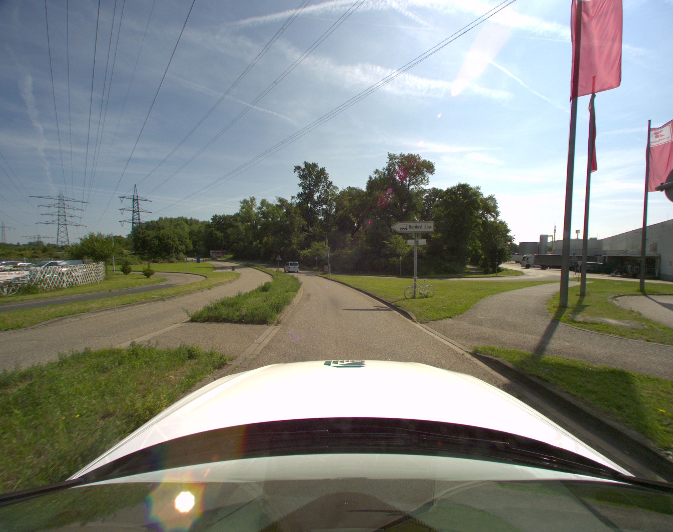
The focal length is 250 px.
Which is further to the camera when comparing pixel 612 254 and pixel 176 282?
pixel 612 254

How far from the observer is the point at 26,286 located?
16.8 m

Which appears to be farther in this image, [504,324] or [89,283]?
[89,283]

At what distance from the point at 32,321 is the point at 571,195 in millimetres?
17298

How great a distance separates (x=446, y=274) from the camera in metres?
41.0

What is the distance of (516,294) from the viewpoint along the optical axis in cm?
1406

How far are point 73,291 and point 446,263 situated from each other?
4408 cm

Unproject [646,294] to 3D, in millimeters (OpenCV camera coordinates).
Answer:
(20000, 1917, 16497)

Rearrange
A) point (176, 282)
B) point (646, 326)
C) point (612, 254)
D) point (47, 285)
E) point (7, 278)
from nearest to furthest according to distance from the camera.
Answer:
point (646, 326)
point (7, 278)
point (47, 285)
point (176, 282)
point (612, 254)

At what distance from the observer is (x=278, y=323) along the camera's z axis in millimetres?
7210

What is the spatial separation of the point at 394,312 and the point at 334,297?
5489mm

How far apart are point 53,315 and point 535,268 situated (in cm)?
8886

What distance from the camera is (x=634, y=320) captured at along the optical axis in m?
6.65

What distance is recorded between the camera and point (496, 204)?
167 feet

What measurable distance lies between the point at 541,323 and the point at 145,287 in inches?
1109

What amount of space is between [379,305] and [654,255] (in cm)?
6825

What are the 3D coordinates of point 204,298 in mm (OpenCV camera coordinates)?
(-7280, 1796, 13431)

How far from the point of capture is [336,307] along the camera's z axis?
34.4 feet

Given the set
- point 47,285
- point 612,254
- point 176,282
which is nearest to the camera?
point 47,285

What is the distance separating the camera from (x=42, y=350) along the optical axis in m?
4.83

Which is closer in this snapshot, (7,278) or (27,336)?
(27,336)

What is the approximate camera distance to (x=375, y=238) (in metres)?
45.7

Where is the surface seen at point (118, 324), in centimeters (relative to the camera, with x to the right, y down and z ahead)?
(-638, 169, 721)
